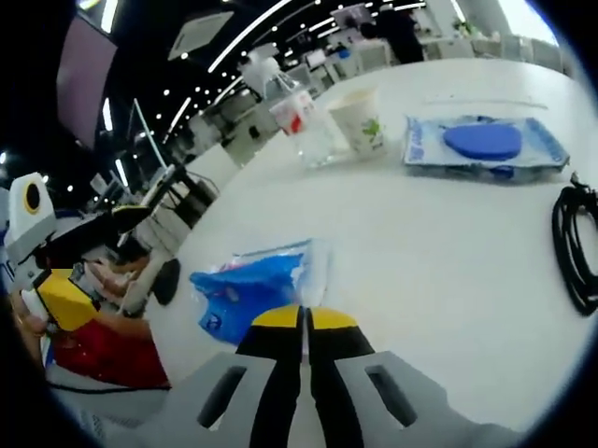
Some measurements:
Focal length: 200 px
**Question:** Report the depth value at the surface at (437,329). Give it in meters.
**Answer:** Relative to the camera, the surface at (437,329) sits at a depth of 0.086 m.

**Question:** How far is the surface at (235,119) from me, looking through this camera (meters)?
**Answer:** Seen from the camera, the surface at (235,119) lies at a depth of 4.285 m.

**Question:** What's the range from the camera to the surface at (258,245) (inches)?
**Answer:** The distance from the camera to the surface at (258,245) is 9.4 in.

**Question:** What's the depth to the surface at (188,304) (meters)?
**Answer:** From the lens, the surface at (188,304) is about 0.233 m away.

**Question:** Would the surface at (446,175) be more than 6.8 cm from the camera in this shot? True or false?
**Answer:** True

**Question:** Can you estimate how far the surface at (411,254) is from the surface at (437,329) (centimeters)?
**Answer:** The Euclidean distance from the surface at (437,329) to the surface at (411,254) measures 6.0 cm.

